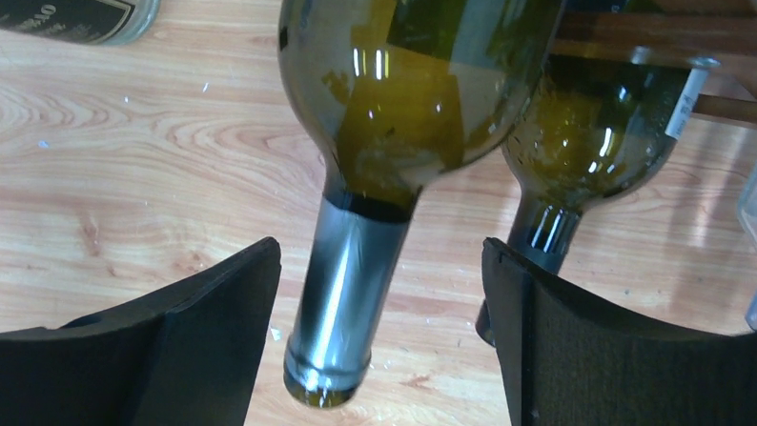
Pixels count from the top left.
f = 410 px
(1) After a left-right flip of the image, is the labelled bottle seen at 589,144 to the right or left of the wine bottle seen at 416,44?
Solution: Left.
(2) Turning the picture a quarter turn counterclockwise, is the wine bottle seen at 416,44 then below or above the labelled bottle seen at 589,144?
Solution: Below.
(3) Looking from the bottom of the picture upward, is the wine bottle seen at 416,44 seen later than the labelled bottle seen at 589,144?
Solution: Yes.
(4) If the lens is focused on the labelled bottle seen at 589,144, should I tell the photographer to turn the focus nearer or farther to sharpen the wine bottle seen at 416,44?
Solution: Nearer.
